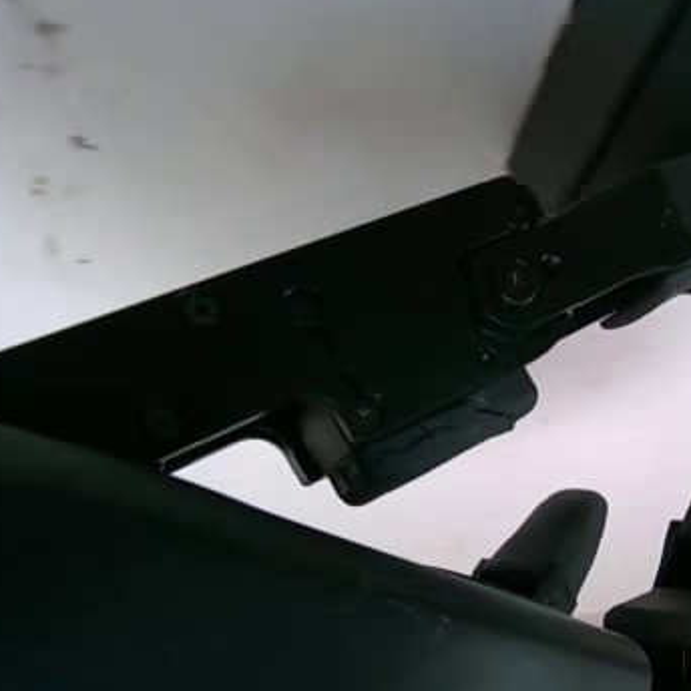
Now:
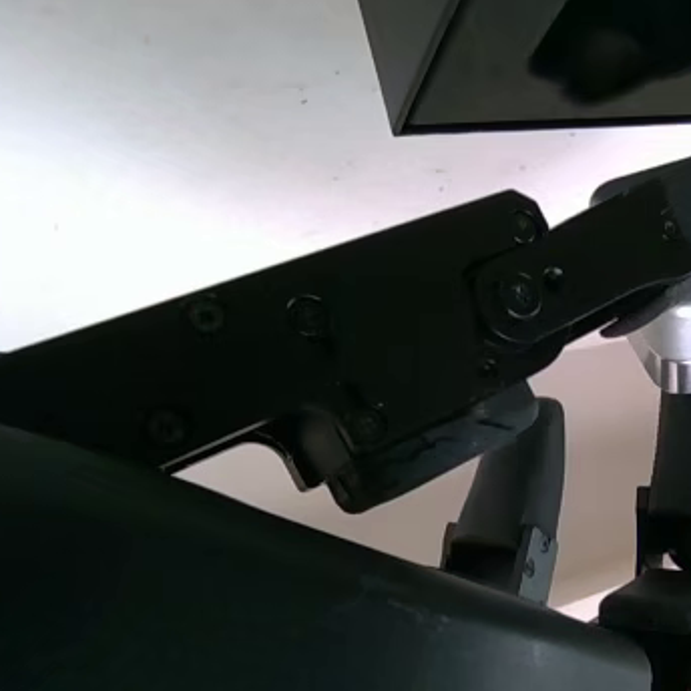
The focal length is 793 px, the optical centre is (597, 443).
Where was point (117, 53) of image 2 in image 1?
[298, 205]
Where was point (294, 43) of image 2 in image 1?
hidden
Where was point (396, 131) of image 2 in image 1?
hidden
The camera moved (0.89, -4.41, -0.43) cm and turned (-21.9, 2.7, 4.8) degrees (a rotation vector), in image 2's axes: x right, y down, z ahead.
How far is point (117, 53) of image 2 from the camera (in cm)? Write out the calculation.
In image 1: (298, 205)
Lens distortion: too large to triangulate
Estimated depth ~ 17.6 cm
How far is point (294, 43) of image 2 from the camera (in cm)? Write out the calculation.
In image 1: hidden, so can't triangulate
Estimated depth ~ 18.7 cm
